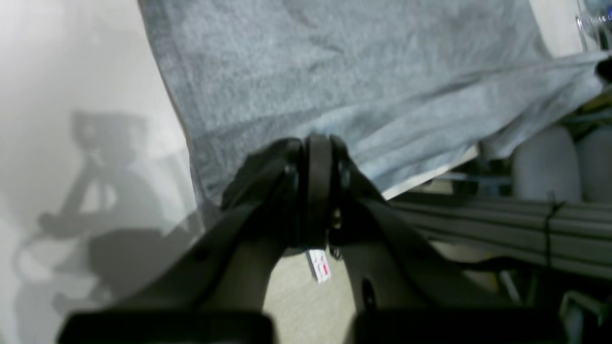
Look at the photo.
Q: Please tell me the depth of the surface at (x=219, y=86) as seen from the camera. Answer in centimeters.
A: That's 24.8 cm.
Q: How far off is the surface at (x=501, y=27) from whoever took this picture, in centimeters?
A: 44.0 cm from the camera.
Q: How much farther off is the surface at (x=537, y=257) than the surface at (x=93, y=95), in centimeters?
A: Roughly 11.4 cm.
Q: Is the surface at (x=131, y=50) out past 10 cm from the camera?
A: yes
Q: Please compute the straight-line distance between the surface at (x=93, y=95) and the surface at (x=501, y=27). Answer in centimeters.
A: Around 58.6 cm.
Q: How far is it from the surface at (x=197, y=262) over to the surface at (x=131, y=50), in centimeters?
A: It comes to 24.3 cm.
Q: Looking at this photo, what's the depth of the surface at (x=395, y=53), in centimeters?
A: Its depth is about 34.3 cm.
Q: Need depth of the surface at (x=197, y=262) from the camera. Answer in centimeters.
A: Around 6.2 cm.
